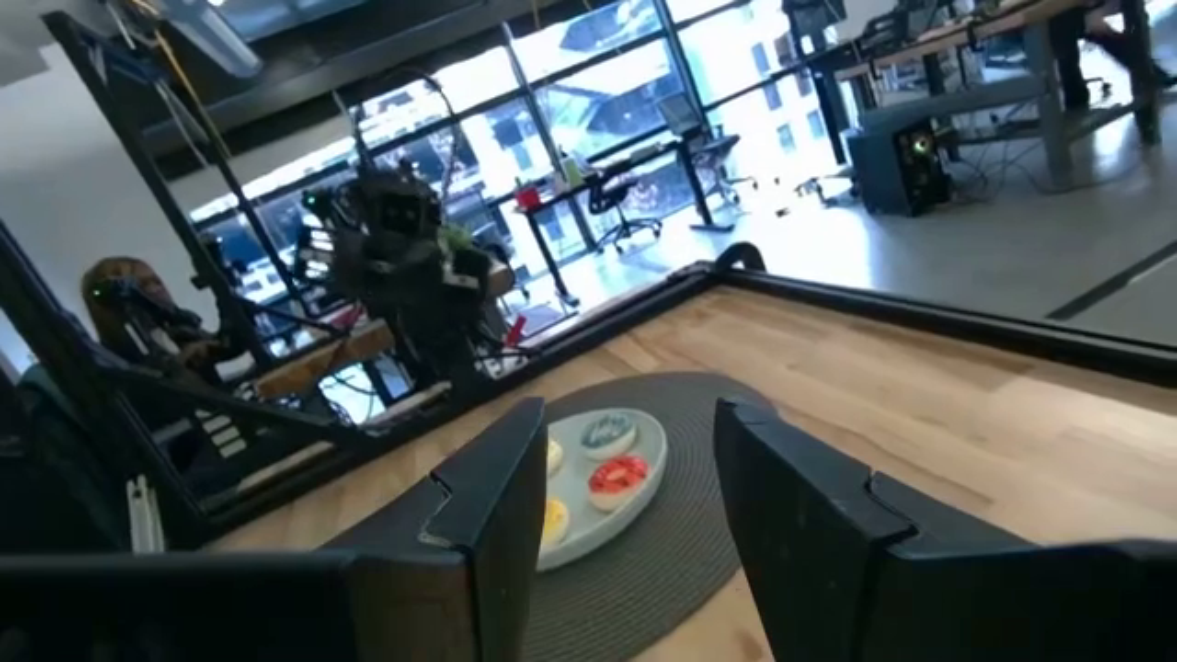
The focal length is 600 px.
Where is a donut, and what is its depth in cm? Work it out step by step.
Location: (618, 477)
Edges: (593, 504), (639, 457)
Size in the image = sqrt((639 - 593)^2 + (504 - 457)^2) = 66 px
Physical size ≈ 4.8 cm
Depth = focal length * physical size / size in the image = 600 * 4.8 / 66 = 43.6 cm
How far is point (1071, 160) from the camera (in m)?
2.920
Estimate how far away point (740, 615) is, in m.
0.306
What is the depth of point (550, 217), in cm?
435.6
